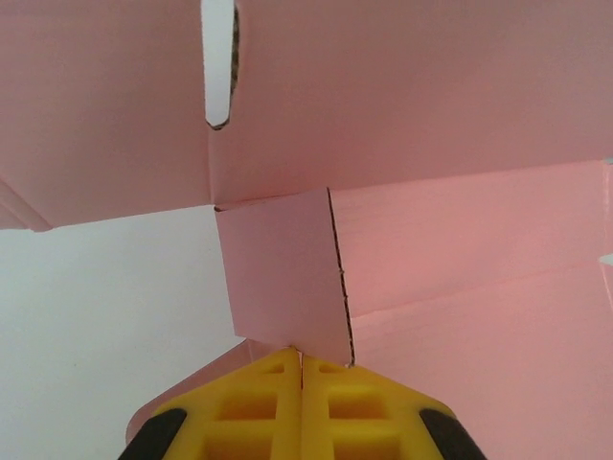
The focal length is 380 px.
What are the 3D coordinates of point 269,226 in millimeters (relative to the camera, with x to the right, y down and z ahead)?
(-9, -1, 96)

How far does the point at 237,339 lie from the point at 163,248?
0.08 meters

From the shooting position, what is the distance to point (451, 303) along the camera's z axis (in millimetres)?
148

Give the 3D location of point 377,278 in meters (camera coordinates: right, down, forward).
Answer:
(0.027, 0.018, 0.138)

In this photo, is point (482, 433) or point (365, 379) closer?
point (365, 379)

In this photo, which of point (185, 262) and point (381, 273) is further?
point (185, 262)

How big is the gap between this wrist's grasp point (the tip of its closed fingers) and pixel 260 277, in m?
0.03

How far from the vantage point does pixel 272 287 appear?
9.8 cm

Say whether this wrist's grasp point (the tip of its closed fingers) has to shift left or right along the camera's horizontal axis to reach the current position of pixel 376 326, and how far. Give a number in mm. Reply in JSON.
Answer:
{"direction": "right", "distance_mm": 25}

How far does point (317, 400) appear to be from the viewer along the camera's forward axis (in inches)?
2.62

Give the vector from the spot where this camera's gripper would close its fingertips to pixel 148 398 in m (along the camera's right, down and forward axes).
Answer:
(-0.090, 0.061, 0.119)

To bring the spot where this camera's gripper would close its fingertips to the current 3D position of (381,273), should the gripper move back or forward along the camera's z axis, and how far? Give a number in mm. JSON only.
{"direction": "forward", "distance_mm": 45}

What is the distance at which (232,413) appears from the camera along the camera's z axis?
70mm

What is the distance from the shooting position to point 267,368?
0.261 feet

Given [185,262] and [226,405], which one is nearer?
[226,405]

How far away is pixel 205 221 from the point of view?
256 millimetres

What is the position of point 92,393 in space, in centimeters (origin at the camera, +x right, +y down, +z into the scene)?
(-12.4, 9.6, 21.9)

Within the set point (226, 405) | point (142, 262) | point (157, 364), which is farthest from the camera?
point (142, 262)

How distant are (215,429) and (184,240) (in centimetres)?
20.8

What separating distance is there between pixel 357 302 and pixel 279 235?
0.184ft

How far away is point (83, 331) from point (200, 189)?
0.19 metres

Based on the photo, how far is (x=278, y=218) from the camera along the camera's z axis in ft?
0.30

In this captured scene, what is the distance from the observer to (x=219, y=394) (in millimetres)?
69

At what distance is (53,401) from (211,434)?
8.85 inches

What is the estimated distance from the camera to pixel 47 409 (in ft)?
0.72

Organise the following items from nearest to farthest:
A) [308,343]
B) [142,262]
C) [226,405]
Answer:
[226,405]
[308,343]
[142,262]

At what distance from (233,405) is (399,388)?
32mm
